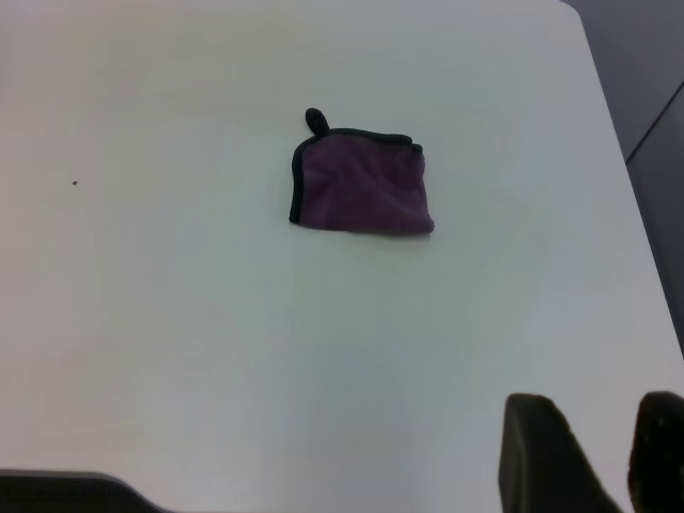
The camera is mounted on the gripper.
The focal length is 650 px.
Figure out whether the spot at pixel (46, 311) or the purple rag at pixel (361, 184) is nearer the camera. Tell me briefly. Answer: Looks like the spot at pixel (46, 311).
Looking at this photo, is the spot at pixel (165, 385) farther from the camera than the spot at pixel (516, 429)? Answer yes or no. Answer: Yes
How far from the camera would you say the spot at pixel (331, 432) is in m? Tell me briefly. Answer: The camera is 0.478m from the spot at pixel (331, 432).
